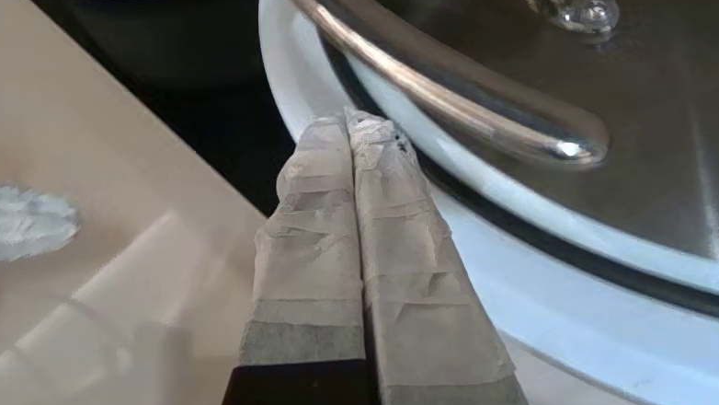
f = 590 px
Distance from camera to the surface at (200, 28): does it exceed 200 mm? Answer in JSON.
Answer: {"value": true}
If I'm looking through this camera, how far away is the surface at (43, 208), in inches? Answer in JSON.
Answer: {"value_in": 8.6}
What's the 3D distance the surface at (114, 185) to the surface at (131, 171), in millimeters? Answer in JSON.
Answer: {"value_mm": 14}
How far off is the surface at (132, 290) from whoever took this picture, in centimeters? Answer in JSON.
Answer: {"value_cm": 32.6}
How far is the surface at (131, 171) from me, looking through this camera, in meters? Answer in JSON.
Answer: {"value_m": 0.369}
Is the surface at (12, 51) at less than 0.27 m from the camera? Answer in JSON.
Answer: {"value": false}
